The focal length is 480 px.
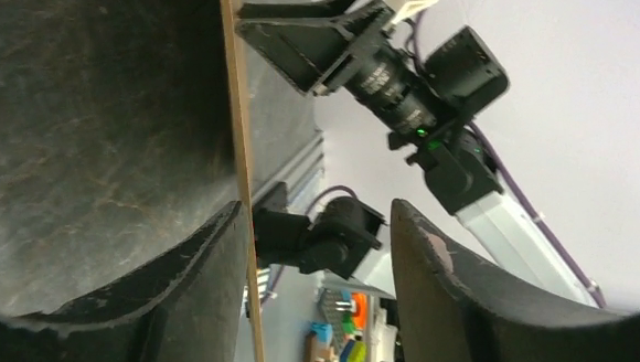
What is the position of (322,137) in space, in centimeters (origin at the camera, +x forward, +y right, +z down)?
(85.3, 0.5, -7.9)

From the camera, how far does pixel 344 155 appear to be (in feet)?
2.81

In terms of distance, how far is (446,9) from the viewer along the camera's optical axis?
711 mm

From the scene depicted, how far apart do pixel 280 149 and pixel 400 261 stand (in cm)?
55.1

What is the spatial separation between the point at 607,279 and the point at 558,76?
0.36m

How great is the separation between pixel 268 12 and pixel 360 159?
0.45 m

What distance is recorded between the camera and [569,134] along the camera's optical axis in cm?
73.2

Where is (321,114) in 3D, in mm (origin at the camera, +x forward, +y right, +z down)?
(835, 3, -118)

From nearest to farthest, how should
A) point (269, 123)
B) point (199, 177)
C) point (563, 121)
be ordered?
point (199, 177) < point (269, 123) < point (563, 121)

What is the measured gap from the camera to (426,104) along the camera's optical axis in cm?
45.7

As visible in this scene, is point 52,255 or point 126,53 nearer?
point 52,255

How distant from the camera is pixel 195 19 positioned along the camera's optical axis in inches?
16.48

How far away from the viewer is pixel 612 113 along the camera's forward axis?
70.4cm

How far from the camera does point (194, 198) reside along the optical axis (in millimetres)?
456

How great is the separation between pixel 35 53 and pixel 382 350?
1.48 meters

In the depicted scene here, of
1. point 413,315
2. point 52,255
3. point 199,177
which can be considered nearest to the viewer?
point 413,315

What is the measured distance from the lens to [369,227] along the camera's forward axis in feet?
1.81

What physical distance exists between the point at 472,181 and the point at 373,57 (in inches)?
6.07

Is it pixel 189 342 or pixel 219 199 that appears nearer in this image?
pixel 189 342

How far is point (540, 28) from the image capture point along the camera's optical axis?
2.260ft

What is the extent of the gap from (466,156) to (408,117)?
2.59 inches

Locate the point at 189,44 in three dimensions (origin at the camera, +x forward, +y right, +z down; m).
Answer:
(0.413, -0.115, -0.120)

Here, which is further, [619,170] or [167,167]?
[619,170]
